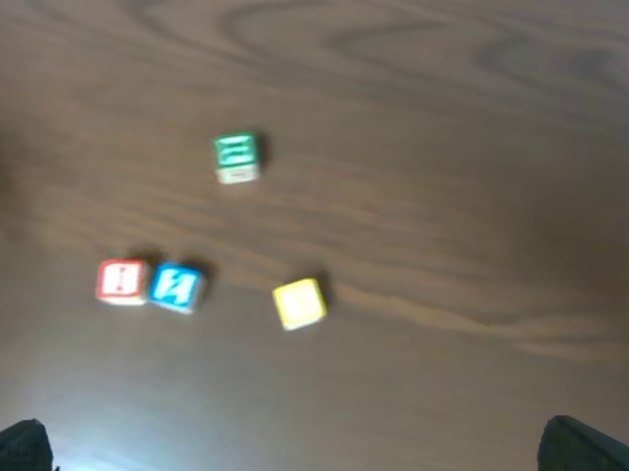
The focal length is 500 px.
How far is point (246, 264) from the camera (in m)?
0.418
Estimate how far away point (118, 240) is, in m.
0.426
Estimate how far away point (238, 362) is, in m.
0.401
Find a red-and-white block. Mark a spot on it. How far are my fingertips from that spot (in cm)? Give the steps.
Where the fingertips would meet: at (286, 458), depth ≈ 9.5 cm
Red-and-white block: at (122, 277), depth ≈ 38.6 cm
Forward = object depth − fingertip depth = 38.6 − 9.5 = 29.1 cm
Right of the fingertips ≈ -12.7 cm
Down from the fingertips ≈ -3.2 cm
Straight-line distance = √(forward² + right² + down²) = √(29.1² + (-12.7)² + (-3.2)²) = 31.9 cm
